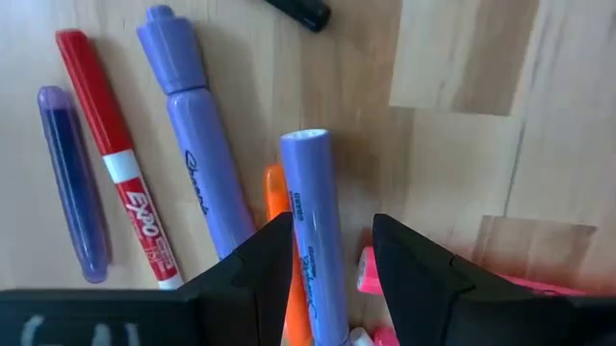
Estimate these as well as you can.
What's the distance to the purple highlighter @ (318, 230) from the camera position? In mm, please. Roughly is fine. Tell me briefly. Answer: 115 mm or so.
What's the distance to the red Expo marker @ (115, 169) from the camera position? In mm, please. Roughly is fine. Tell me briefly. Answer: 126 mm or so.
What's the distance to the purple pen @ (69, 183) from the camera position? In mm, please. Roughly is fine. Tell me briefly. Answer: 130 mm or so.
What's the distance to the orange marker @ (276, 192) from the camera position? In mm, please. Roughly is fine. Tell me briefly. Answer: 124 mm or so.
